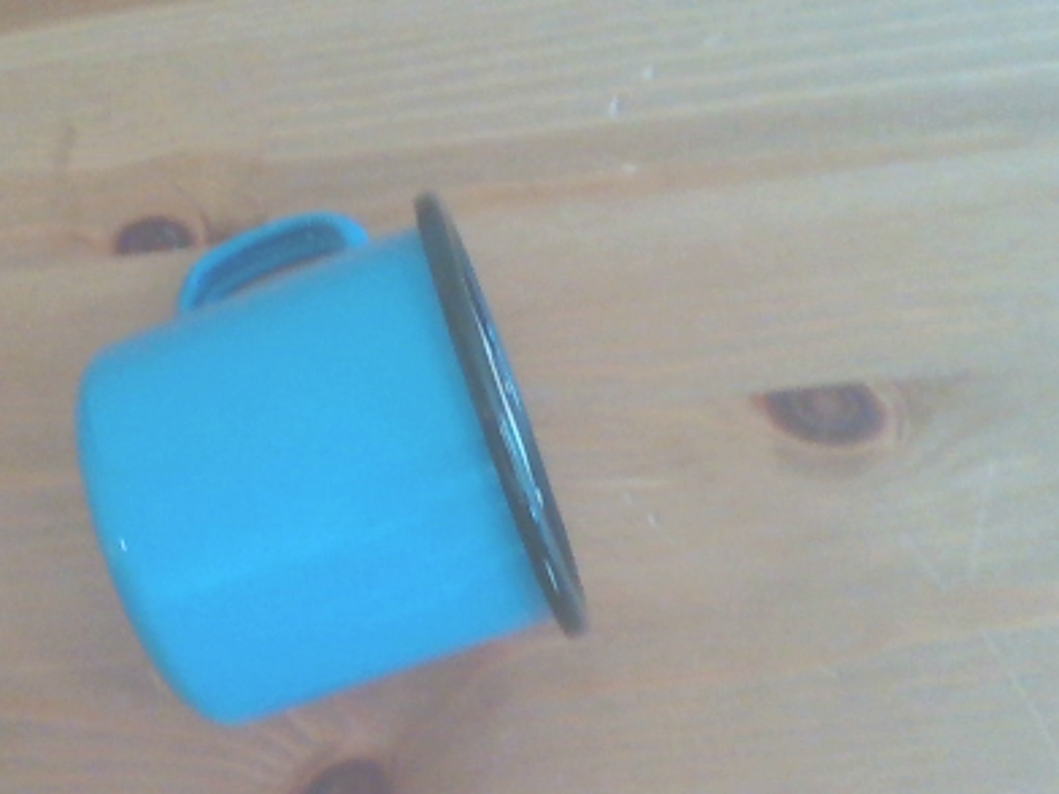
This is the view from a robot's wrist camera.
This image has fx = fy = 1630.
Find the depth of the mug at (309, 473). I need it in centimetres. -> 29.1 centimetres
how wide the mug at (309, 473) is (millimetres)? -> 82 millimetres
